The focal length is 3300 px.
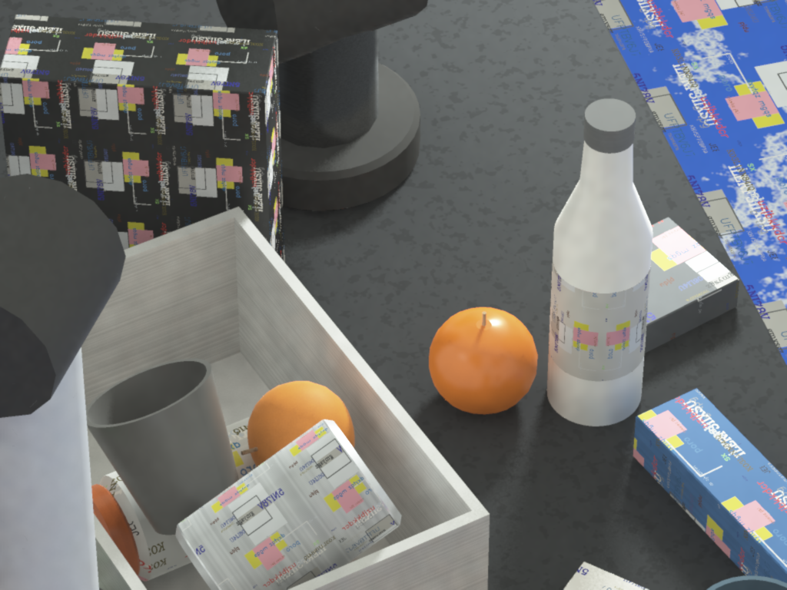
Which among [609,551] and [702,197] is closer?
[609,551]

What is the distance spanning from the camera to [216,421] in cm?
188.4

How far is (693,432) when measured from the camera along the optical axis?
2.021 m

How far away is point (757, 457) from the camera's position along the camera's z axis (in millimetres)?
2006

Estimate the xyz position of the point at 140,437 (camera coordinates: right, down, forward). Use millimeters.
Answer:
(-143, 80, 1861)

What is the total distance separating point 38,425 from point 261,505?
0.279 m

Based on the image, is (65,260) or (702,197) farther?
(702,197)

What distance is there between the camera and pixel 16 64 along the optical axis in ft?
6.613

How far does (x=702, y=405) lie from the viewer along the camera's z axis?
6.689 feet

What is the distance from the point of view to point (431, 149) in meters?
2.270

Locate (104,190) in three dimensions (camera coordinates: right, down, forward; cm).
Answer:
(-18.0, -6.6, 206.2)

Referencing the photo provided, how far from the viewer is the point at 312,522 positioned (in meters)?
1.831

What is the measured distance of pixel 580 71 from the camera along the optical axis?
7.647 feet

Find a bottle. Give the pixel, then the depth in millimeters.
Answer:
[600,278], 1989 millimeters

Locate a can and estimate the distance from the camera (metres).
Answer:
[290, 517], 1.831 metres

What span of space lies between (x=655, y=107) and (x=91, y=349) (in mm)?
1725

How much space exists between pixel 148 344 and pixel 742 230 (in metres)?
1.562

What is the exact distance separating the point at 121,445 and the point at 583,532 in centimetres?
31.1

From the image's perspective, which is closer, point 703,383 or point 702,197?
point 703,383
